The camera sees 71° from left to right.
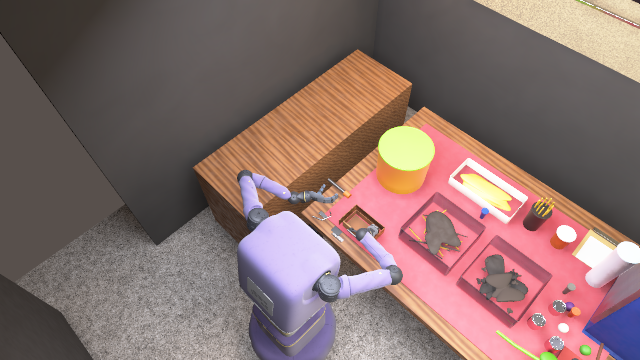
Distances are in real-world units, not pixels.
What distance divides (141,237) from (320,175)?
4.915 ft

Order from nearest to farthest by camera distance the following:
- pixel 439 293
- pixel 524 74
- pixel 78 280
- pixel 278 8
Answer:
1. pixel 439 293
2. pixel 278 8
3. pixel 524 74
4. pixel 78 280

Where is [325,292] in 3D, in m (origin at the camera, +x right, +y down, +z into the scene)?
(0.025, 0.503, 2.009)

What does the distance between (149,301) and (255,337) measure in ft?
2.883

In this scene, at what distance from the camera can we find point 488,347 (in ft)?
7.362

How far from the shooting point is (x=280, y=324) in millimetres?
2206

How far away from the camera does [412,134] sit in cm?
266.6

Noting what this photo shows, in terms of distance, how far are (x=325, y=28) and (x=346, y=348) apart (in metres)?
2.272

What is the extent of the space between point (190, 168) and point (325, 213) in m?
1.094

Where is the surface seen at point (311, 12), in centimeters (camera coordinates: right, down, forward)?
(-5.9, -115.8, 311.0)

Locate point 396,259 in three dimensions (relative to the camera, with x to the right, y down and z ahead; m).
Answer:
(0.428, 0.444, 2.514)

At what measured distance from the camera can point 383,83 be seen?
333.7cm

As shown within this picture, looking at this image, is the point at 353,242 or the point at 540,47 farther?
the point at 540,47

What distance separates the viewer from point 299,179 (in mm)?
2917

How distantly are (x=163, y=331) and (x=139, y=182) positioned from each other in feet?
3.403

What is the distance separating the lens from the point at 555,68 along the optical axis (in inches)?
113.14

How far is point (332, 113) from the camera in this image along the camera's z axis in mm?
3180

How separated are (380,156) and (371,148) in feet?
2.972

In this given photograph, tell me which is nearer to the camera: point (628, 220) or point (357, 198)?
point (357, 198)

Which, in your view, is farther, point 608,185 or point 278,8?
point 608,185

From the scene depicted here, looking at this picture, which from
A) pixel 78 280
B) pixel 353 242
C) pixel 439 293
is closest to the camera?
pixel 439 293

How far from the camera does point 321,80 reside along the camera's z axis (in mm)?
3365

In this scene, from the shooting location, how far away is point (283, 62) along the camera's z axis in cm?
321.4
